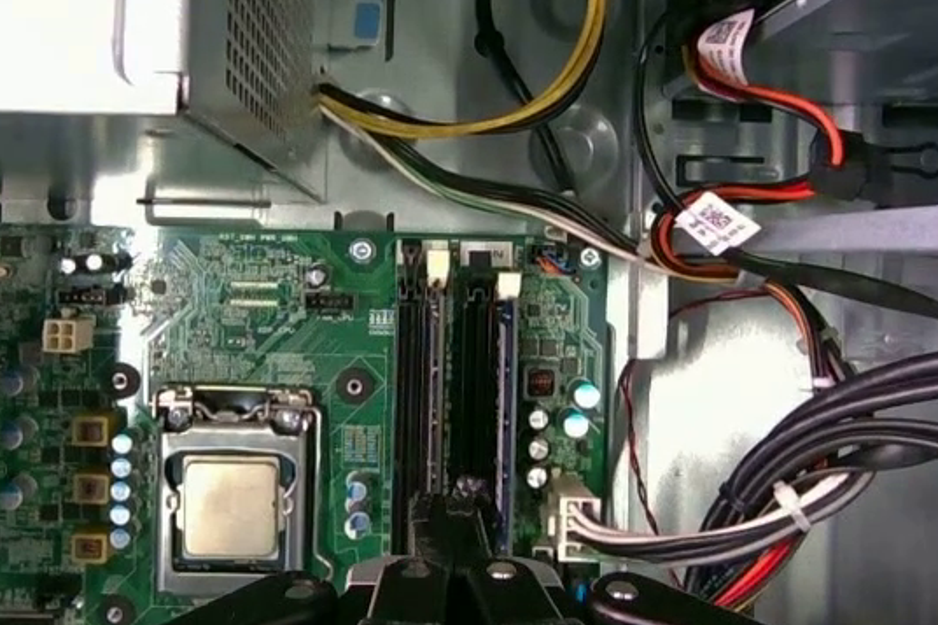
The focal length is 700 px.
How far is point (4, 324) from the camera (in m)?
0.222
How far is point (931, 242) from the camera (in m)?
0.104
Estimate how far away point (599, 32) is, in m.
0.165
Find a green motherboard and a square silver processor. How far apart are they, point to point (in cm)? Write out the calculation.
Green motherboard: at (41, 442), depth ≈ 22.2 cm
Square silver processor: at (231, 520), depth ≈ 21.6 cm
Gap across the image ≈ 6.7 cm
Depth gap = 22.2 - 21.6 = 0.6 cm
Distance = √(gap across the image² + depth gap²) = √(6.7² + 0.6²) = 6.7 cm
